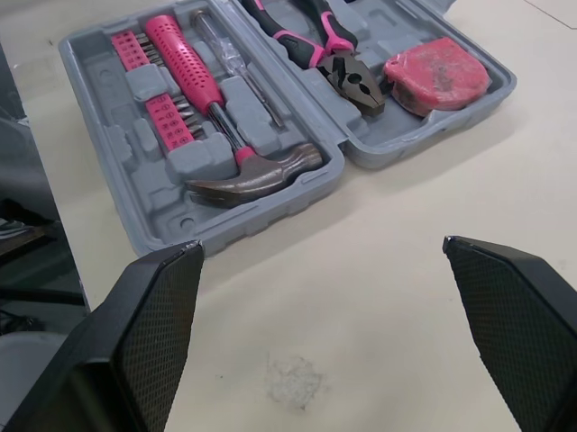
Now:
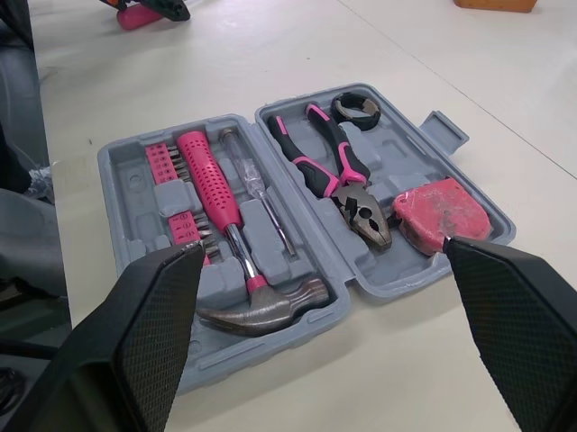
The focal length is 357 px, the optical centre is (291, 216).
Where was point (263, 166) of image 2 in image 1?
[242, 42]
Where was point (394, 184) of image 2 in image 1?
[384, 48]
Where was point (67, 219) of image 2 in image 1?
[38, 119]
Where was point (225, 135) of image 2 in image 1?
[197, 17]
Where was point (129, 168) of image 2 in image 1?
[97, 63]
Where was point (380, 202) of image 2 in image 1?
[371, 69]
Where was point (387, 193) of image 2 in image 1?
[377, 59]
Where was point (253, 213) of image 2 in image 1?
[235, 90]
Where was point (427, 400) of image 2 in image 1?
[429, 248]
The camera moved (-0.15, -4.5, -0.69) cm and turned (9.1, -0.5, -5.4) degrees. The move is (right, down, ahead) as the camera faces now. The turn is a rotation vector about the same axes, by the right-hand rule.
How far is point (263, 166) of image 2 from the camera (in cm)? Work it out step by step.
In image 1: (242, 42)
Lens distortion: small
With the camera's turn undone = (242, 42) rotated by (-9.1, 0.5, 5.4) degrees = (261, 104)
Disparity in y = 104 − 166 = -62 px
Pixels from centre = 104 − 216 = -112 px
Depth = (focal length × move down − pixels from centre × move ahead) / disparity = (357 × (-4.5) − (-112) × (-0.69)) / (-62) = (-1606.5 − 77.28) / (-62) = -1683.78 / (-62) = 27.2 cm
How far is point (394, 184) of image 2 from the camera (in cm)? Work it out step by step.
In image 1: (384, 48)
Lens distortion: small
With the camera's turn undone = (384, 48) rotated by (-9.1, 0.5, 5.4) degrees = (394, 121)
Disparity in y = 121 − 184 = -63 px
Pixels from centre = 121 − 216 = -95 px
Depth = (focal length × move down − pixels from centre × move ahead) / disparity = (357 × (-4.5) − (-95) × (-0.69)) / (-63) = (-1606.5 − 65.55) / (-63) = -1672.05 / (-63) = 26.5 cm
